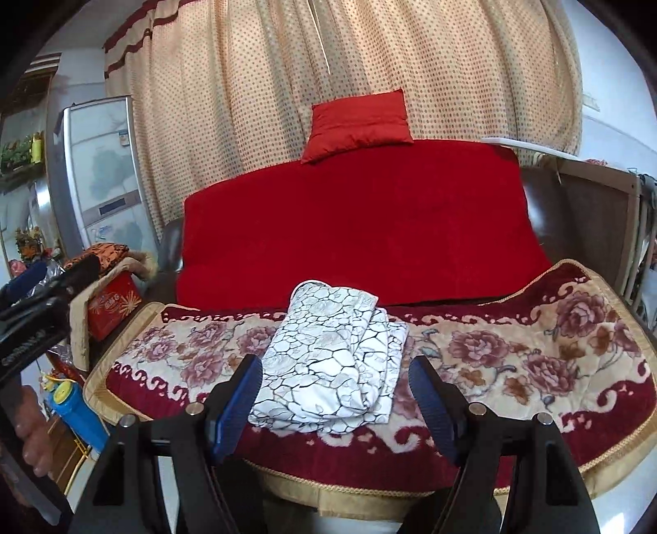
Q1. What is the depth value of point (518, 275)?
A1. about 0.66 m

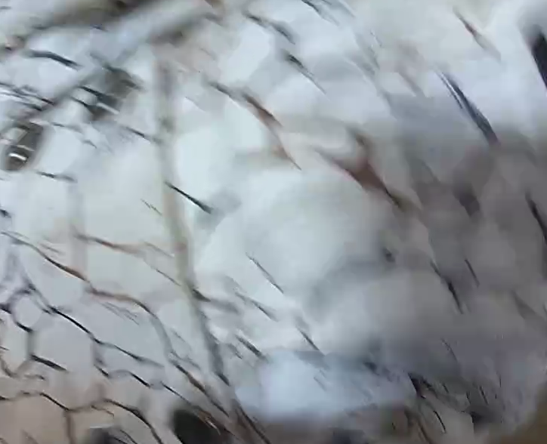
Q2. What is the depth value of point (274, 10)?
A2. about 0.11 m

